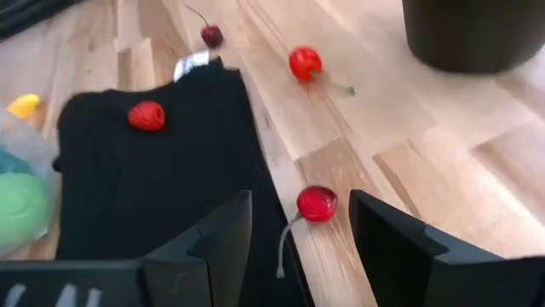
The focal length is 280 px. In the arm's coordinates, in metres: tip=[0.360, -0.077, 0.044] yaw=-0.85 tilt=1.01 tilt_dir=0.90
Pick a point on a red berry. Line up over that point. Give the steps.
Red berry: at (146, 113)
Going straight down, the gripper lands at: (324, 241)
Gap right in the image ≈ -0.127 m
Gap up in the image ≈ 0.104 m
Image right, in the arm's axes = (cos(yaw), sin(yaw)) = (cos(-0.85), sin(-0.85)) = (0.660, -0.751)
Image up, in the arm's axes = (-sin(yaw), cos(yaw)) = (0.751, 0.660)
Move = gap right × image right + gap up × image up = -0.127 × (0.660, -0.751) + 0.104 × (0.751, 0.660) = (-0.006, 0.164) m
Target = tip + move = (0.360, -0.077) + (-0.006, 0.164) = (0.354, 0.087) m
Distance to move = √((-0.006)² + 0.164²) = 0.164 m
Lined up already (within 0.02 m)? 0.164 ≥ 0.02, so no
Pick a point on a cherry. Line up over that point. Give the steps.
Cherry: at (317, 199)
Going straight down, the gripper lands at: (324, 241)
Gap right in the image ≈ 0.001 m
Gap up in the image ≈ 0.018 m
Image right, in the arm's axes = (cos(yaw), sin(yaw)) = (cos(-0.85), sin(-0.85)) = (0.660, -0.751)
Image up, in the arm's axes = (-sin(yaw), cos(yaw)) = (0.751, 0.660)
Move = gap right × image right + gap up × image up = 0.001 × (0.660, -0.751) + 0.018 × (0.751, 0.660) = (0.014, 0.011) m
Target = tip + move = (0.360, -0.077) + (0.014, 0.011) = (0.374, -0.066) m
Distance to move = √(0.014² + 0.011²) = 0.018 m
Lined up already (within 0.02 m)? 0.018 < 0.02, so yes
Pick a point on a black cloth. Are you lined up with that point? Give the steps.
Black cloth: at (146, 180)
Going straight down, the gripper lands at: (324, 241)
Gap right in the image ≈ -0.114 m
Gap up in the image ≈ 0.047 m
Image right, in the arm's axes = (cos(yaw), sin(yaw)) = (cos(-0.85), sin(-0.85)) = (0.660, -0.751)
Image up, in the arm's axes = (-sin(yaw), cos(yaw)) = (0.751, 0.660)
Move = gap right × image right + gap up × image up = -0.114 × (0.660, -0.751) + 0.047 × (0.751, 0.660) = (-0.040, 0.117) m
Target = tip + move = (0.360, -0.077) + (-0.040, 0.117) = (0.320, 0.040) m
Distance to move = √((-0.040)² + 0.117²) = 0.124 m
Lined up (within 0.02 m)? 0.124 ≥ 0.02, so no
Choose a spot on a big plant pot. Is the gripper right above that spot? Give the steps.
Big plant pot: at (470, 35)
Going straight down, the gripper lands at: (324, 241)
Gap right in the image ≈ 0.097 m
Gap up in the image ≈ 0.093 m
Image right, in the arm's axes = (cos(yaw), sin(yaw)) = (cos(-0.85), sin(-0.85)) = (0.660, -0.751)
Image up, in the arm's axes = (-sin(yaw), cos(yaw)) = (0.751, 0.660)
Move = gap right × image right + gap up × image up = 0.097 × (0.660, -0.751) + 0.093 × (0.751, 0.660) = (0.134, -0.011) m
Target = tip + move = (0.360, -0.077) + (0.134, -0.011) = (0.494, -0.088) m
Distance to move = √(0.134² + (-0.011)²) = 0.134 m
Lined up (within 0.02 m)? 0.134 ≥ 0.02, so no
